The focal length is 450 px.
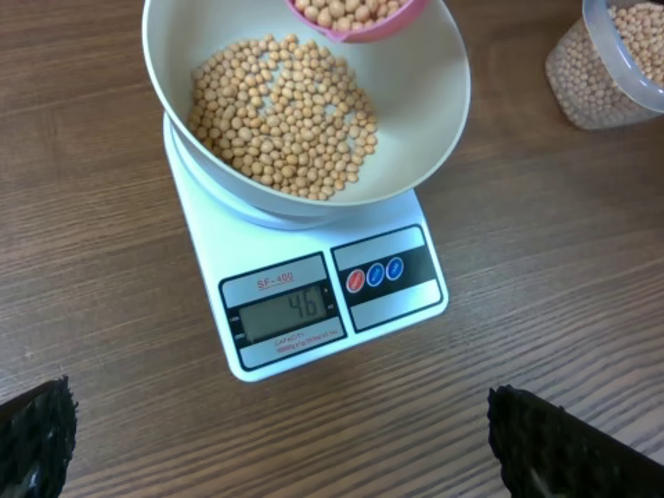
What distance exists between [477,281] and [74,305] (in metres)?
0.268

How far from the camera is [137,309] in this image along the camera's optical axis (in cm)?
25.7

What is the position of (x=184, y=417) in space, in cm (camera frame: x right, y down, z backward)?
(-8.5, 9.7, -25.0)

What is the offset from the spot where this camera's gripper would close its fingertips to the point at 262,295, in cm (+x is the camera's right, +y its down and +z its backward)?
(-3.2, -0.7, -16.8)

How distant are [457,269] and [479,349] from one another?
0.058 metres

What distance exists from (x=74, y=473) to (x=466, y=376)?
0.246 m

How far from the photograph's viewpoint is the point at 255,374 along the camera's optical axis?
25.6 cm

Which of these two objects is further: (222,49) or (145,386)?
(222,49)

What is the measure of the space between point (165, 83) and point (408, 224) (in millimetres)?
173

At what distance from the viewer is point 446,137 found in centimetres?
23.5

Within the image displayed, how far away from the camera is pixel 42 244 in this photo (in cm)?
25.0

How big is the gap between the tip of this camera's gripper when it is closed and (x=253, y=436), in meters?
0.186

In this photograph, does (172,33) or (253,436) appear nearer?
(172,33)

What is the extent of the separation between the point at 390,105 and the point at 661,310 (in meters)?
0.281

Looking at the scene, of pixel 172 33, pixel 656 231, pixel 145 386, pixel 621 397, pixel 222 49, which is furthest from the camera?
pixel 656 231

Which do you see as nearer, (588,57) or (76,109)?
(76,109)

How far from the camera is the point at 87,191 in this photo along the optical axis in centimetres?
26.5

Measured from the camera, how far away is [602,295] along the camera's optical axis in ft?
1.198

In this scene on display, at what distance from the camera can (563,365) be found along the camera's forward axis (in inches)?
13.30

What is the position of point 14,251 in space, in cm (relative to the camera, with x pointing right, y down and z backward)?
(-18.4, 0.1, -24.4)

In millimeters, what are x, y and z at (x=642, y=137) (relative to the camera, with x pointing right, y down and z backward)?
(278, -100, -427)

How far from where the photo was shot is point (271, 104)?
0.886 ft

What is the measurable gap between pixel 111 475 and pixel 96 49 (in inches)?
10.56

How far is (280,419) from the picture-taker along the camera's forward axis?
26.7cm

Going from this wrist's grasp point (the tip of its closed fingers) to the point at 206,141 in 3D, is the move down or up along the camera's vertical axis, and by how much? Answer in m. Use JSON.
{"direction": "up", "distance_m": 0.094}

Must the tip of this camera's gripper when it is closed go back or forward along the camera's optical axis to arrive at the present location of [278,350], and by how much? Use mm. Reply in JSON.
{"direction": "forward", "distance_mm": 167}

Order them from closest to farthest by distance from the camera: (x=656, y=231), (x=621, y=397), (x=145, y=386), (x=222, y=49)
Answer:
(x=145, y=386)
(x=222, y=49)
(x=621, y=397)
(x=656, y=231)
